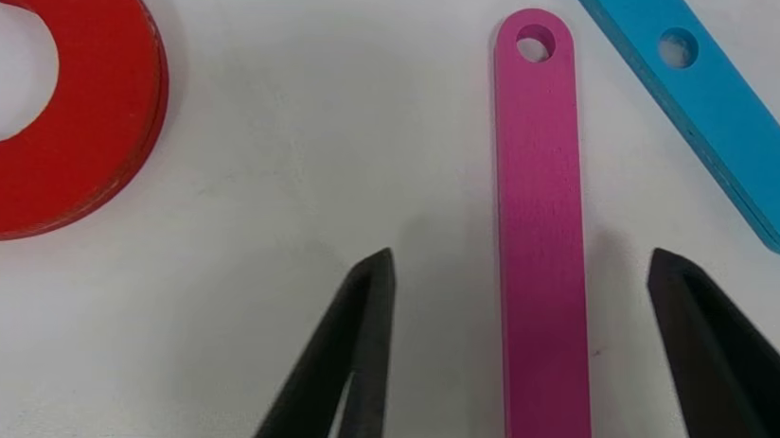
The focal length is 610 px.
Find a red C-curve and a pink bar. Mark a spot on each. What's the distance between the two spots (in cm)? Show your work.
Red C-curve: at (37, 178), depth ≈ 11.8 cm
Pink bar: at (546, 379), depth ≈ 13.1 cm
Offset across the image ≈ 10.9 cm
Depth offset = 13.1 - 11.8 = 1.3 cm
Total distance = √(offset across the image² + depth offset²) = √(10.9² + 1.3²) = 11.0 cm
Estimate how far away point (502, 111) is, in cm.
13.5
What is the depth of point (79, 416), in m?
0.123
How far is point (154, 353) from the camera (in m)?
0.126
